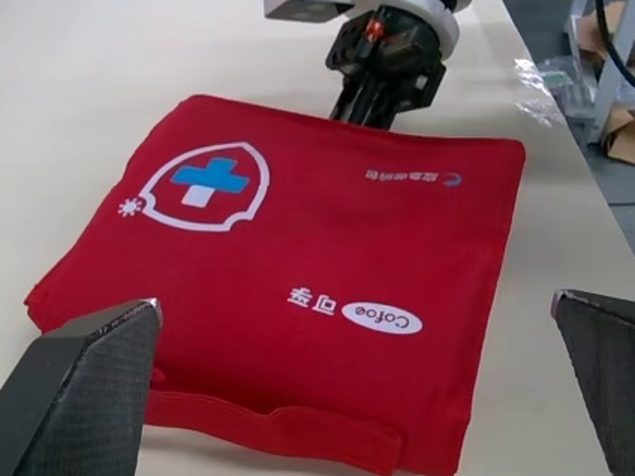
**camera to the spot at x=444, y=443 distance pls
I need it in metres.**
0.197 m

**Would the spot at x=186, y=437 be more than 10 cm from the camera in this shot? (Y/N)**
Y

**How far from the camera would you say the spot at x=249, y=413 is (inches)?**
8.4 in

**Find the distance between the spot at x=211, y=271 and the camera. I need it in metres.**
0.230 m

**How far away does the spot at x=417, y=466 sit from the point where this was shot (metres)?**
0.203 m

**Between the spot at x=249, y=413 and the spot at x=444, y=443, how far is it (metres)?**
0.070 m

